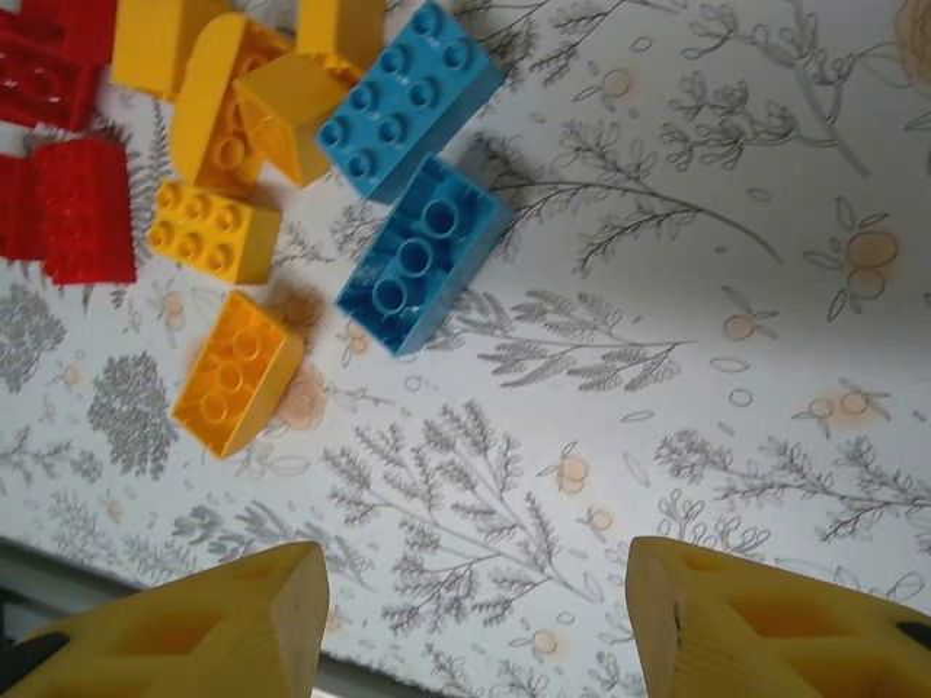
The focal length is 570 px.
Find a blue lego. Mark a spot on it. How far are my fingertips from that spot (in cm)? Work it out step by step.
Where the fingertips would meet: pixel (477, 564), depth ~ 9.3 cm
Blue lego: pixel (434, 76), depth ~ 18.8 cm
Ahead = object depth - fingertip depth = 18.8 - 9.3 = 9.5 cm
Right of the fingertips ~ -1.3 cm
Down from the fingertips ~ -12.6 cm
Straight-line distance = sqrt(ahead**2 + right**2 + down**2) = sqrt(9.5**2 + (-1.3)**2 + (-12.6)**2) = 15.8 cm
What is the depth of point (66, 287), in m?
0.28
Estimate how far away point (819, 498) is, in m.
0.18
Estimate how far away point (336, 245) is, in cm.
22.9
